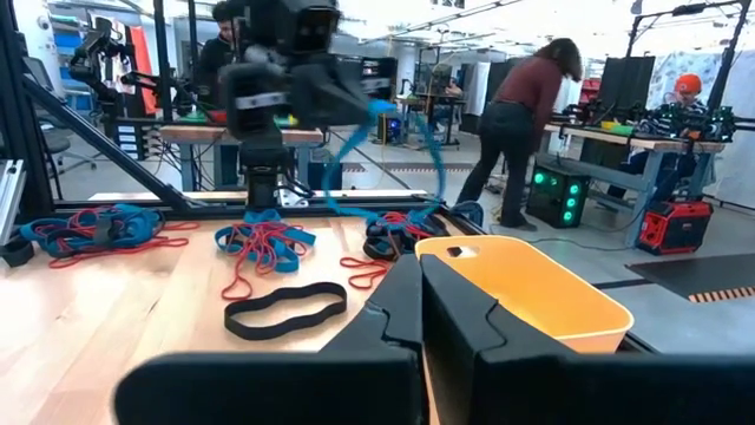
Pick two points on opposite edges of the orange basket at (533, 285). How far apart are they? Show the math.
Physical size ≈ 21.1 cm
Edge pixels: (452, 236), (621, 340)
Apparent size = √((621 − 452)² + (340 − 236)²) = 198 px
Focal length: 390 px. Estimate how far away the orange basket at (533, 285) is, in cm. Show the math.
Depth = focal length × physical size ÷ apparent size = 390 × 21.1 ÷ 198 = 41.6 cm
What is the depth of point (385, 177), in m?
4.18
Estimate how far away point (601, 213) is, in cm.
382.0
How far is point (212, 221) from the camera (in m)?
0.69
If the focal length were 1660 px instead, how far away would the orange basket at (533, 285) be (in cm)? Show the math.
Depth = focal length × physical size ÷ apparent size = 1660 × 21.1 ÷ 198 = 176.9 cm
